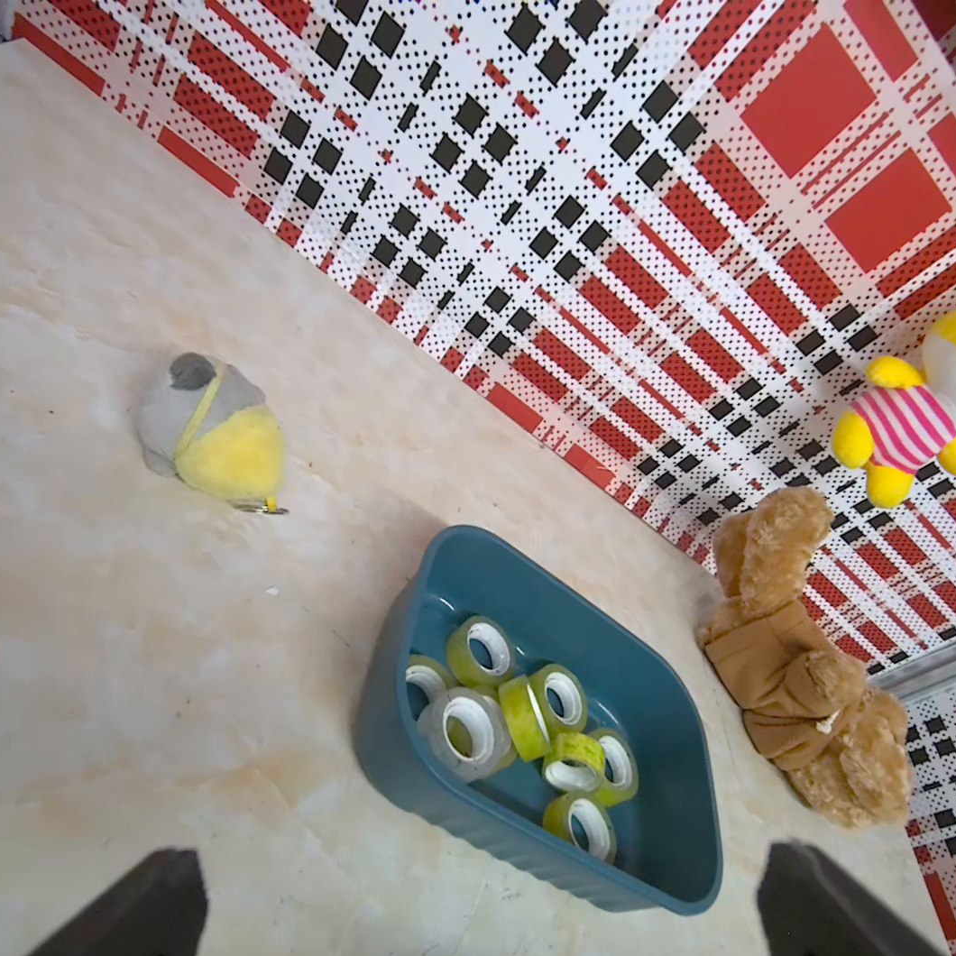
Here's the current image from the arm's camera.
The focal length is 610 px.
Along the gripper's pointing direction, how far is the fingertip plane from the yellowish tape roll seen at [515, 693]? 24.2 cm
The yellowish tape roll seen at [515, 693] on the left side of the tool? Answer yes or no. no
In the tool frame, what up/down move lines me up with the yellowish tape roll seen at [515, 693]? down: 17.2 cm
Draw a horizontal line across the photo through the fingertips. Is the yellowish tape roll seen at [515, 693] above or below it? above
